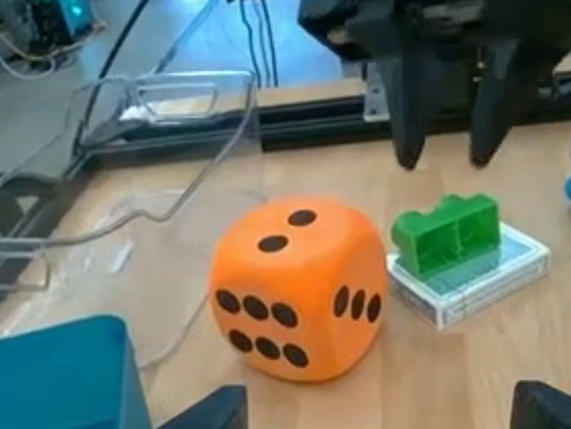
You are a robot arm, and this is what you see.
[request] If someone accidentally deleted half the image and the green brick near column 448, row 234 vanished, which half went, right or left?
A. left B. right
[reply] B
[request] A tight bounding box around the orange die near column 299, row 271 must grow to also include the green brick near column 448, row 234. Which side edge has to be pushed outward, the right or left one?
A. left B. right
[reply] B
